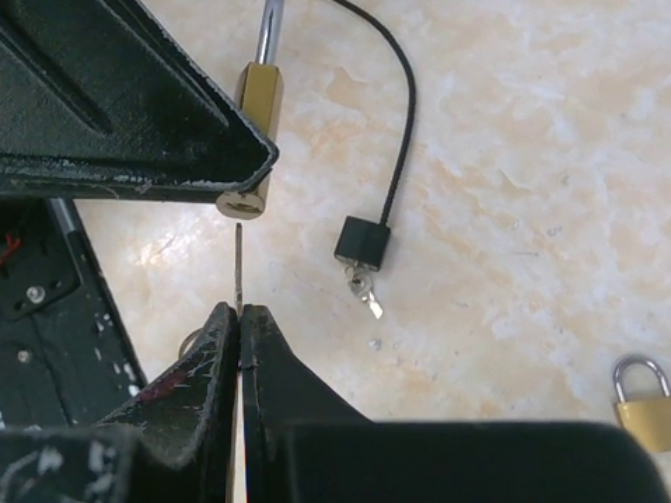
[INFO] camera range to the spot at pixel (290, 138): 48.0 cm.
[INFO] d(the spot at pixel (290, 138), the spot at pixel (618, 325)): 26.6 cm.
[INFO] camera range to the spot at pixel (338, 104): 48.2 cm.
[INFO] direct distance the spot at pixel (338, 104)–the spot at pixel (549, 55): 16.1 cm.
